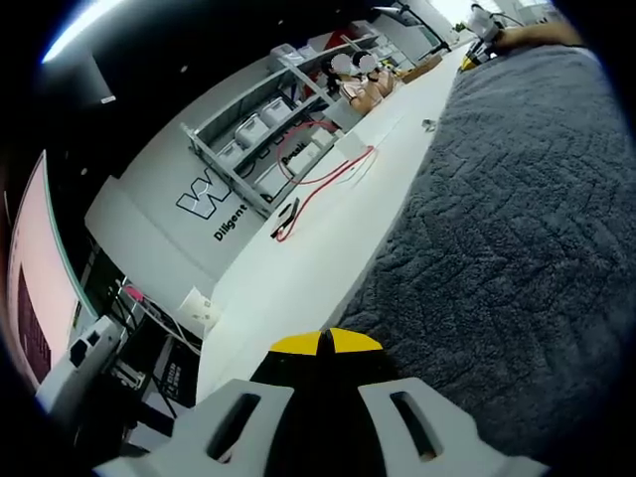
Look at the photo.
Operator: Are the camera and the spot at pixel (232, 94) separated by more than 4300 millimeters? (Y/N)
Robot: N
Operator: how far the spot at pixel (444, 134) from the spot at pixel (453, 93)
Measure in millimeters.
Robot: Roughly 185 millimeters
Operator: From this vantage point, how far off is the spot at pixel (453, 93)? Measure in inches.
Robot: Roughly 10.2 inches
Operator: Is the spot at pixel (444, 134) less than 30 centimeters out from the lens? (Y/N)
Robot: Y
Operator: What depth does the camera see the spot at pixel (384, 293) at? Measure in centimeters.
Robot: Roughly 11.9 centimeters
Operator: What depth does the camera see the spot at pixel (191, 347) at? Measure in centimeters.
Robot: Roughly 176.8 centimeters
